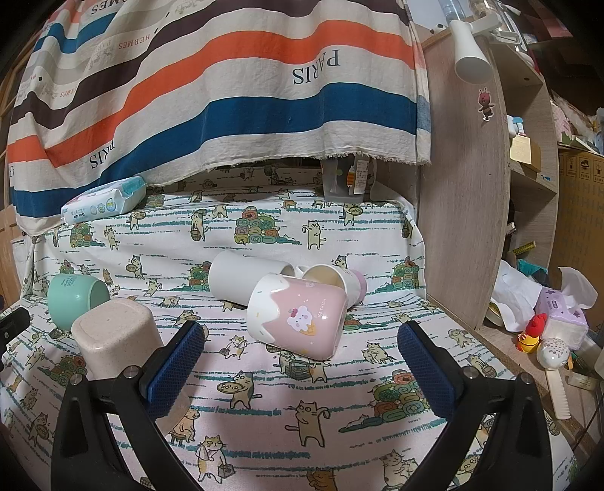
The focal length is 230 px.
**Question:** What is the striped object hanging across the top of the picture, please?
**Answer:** A piece of cloth

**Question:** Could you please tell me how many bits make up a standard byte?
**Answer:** Eight bits

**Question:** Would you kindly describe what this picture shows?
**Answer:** A gripper with two dark jaws is held over a cat-patterned cloth with several cups lying on it, beneath a hanging striped cloth and beside a cluttered wooden shelf.

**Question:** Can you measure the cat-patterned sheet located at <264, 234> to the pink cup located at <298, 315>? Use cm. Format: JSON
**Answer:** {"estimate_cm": 20.4}

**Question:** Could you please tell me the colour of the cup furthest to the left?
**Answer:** Mint green

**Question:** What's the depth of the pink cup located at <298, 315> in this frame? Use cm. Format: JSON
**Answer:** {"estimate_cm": 21.6}

